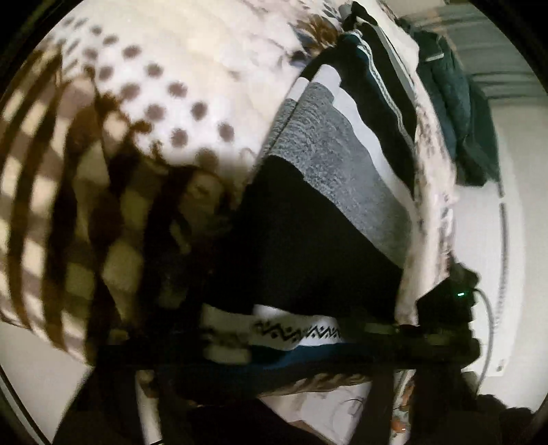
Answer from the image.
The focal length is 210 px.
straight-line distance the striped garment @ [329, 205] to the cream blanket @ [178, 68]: 0.13 meters
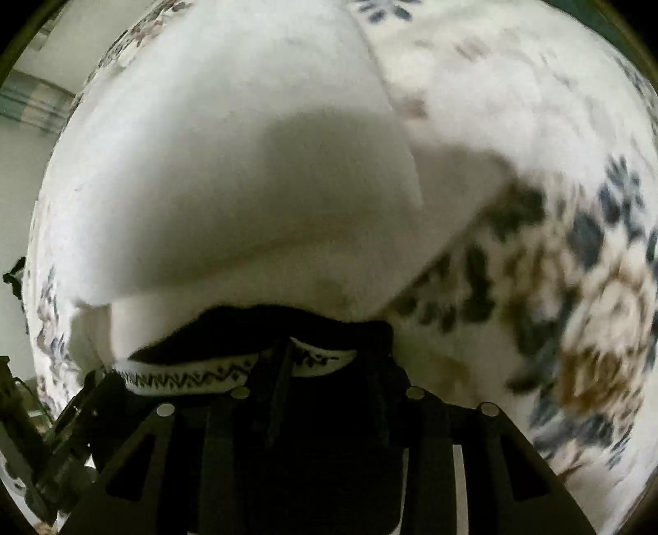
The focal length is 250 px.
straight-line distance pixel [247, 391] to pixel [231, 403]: 0.01 meters
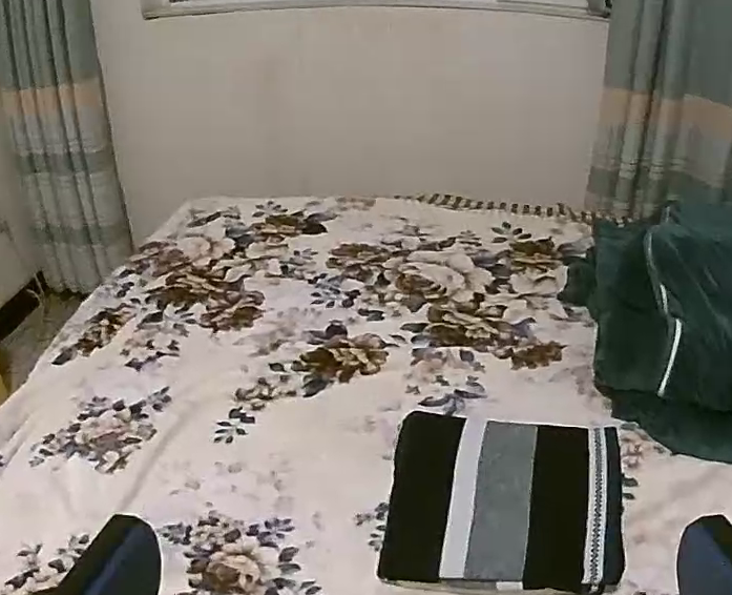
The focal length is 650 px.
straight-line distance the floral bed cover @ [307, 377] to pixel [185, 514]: 0.33 meters
